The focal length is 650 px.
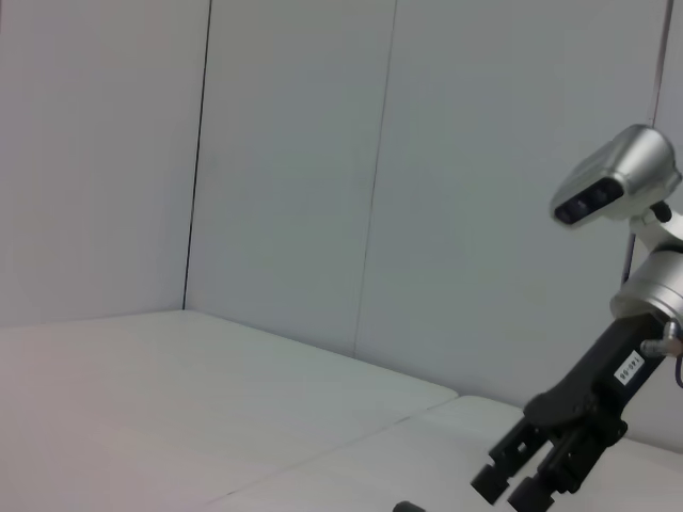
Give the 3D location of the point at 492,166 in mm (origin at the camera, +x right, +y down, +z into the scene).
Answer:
(212, -125, 876)

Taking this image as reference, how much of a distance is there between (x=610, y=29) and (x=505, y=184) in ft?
0.722

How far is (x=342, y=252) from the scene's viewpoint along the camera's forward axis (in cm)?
101.2

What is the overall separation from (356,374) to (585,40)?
525 millimetres

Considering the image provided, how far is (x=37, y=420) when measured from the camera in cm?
63.0

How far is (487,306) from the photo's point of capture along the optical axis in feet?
2.902

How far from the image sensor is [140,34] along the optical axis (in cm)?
104.0

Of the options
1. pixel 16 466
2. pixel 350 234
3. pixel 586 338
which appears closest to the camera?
pixel 16 466

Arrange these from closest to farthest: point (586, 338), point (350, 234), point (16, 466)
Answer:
point (16, 466) → point (586, 338) → point (350, 234)

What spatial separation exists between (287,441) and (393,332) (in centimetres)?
35.1

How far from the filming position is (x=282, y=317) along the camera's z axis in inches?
42.51

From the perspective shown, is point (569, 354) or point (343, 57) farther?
point (343, 57)

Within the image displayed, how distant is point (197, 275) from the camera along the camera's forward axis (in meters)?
1.181

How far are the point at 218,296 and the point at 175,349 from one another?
23.1cm

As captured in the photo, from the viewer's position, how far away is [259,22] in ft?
3.588

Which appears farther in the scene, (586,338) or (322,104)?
(322,104)

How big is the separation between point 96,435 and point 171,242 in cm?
57.9

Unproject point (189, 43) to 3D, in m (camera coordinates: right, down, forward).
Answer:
(-0.249, -0.372, 1.123)

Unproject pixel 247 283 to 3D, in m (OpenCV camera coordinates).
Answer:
(-0.151, 0.041, 1.121)

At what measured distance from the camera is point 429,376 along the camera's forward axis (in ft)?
3.064

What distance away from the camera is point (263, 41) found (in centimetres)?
109.0

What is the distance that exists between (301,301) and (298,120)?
0.968 feet

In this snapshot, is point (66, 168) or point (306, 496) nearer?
point (306, 496)
